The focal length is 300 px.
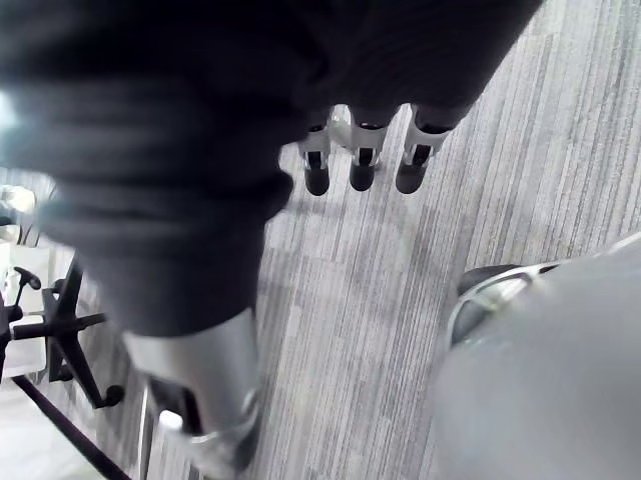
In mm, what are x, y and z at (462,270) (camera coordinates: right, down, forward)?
(275, 35, 558)

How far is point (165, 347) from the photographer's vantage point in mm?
68

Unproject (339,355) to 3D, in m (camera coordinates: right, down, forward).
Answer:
(0.059, 0.226, 0.659)

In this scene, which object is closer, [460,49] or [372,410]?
[460,49]

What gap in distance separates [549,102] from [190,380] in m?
0.67

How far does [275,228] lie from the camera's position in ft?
2.43

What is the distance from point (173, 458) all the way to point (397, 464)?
63.0 cm

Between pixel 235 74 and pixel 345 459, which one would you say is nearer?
pixel 235 74

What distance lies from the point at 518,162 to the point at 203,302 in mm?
617

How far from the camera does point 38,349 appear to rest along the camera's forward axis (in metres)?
1.13

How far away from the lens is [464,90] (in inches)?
3.26

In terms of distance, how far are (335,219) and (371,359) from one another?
306 millimetres

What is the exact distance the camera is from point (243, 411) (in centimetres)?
7.9

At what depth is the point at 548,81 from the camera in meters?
0.51

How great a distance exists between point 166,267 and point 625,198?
64.7 centimetres

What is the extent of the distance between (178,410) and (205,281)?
0.117ft

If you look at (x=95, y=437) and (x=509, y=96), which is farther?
(x=95, y=437)

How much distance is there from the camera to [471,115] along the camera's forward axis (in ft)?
1.83

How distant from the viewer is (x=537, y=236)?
0.51m

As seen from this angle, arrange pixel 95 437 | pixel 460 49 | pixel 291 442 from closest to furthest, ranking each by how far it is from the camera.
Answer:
pixel 460 49, pixel 291 442, pixel 95 437

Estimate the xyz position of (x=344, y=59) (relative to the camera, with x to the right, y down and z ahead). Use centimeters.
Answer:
(0.7, -3.9, 6.2)

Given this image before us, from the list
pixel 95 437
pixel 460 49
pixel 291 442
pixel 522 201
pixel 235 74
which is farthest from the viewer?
pixel 95 437

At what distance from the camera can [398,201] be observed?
0.61 m
